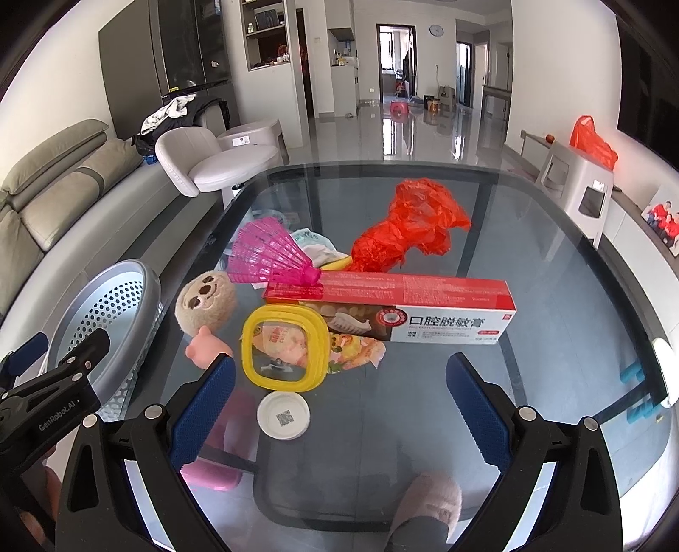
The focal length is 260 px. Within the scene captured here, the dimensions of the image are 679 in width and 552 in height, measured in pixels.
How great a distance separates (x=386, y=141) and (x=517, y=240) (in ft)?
8.382

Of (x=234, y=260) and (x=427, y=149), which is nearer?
(x=234, y=260)

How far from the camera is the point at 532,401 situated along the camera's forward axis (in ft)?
0.573

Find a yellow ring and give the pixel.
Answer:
(284, 352)

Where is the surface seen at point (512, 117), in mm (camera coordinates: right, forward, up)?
(1710, 1733, 1712)

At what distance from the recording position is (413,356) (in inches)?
8.59

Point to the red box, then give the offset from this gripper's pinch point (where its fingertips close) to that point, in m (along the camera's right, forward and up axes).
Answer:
(394,304), offset (0.039, 0.061, 0.026)

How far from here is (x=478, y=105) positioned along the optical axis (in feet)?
12.434

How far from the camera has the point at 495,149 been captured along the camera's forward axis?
94.46 inches

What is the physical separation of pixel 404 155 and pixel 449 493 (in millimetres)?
2423

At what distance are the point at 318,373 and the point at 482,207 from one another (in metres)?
0.418

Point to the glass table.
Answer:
(551, 306)

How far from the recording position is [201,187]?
2.171 feet

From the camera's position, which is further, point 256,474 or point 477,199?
point 477,199

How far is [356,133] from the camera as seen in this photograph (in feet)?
8.694

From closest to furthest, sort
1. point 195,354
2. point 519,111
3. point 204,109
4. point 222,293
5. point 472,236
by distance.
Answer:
point 195,354, point 222,293, point 472,236, point 204,109, point 519,111

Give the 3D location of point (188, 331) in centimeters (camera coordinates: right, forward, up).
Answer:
(-14.6, 21.7, -3.9)

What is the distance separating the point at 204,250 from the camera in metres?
0.350

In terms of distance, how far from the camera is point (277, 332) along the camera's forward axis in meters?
0.216
